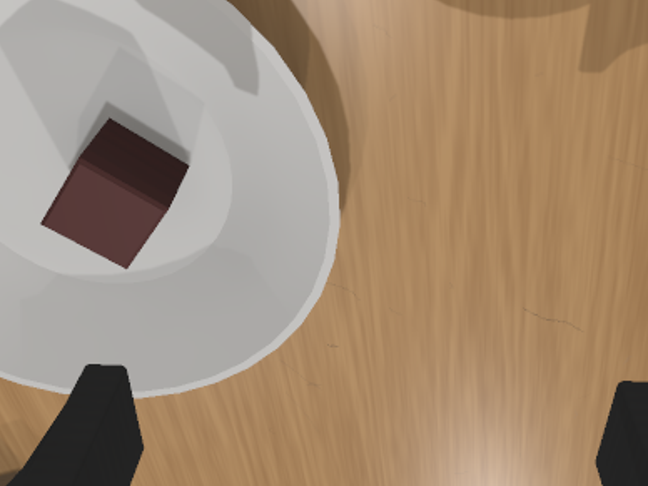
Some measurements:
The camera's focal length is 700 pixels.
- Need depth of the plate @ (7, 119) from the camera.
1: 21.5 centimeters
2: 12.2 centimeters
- 1: 21.5 centimeters
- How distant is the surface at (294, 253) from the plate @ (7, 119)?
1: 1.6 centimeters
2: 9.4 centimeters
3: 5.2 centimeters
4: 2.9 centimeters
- 2: 9.4 centimeters
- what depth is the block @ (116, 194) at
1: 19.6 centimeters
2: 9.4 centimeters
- 1: 19.6 centimeters
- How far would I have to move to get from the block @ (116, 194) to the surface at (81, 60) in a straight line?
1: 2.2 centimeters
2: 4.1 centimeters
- 2: 4.1 centimeters
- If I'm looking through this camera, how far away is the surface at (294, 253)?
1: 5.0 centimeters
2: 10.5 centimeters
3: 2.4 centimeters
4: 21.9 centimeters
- 4: 21.9 centimeters
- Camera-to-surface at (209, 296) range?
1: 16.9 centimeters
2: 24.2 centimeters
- 2: 24.2 centimeters
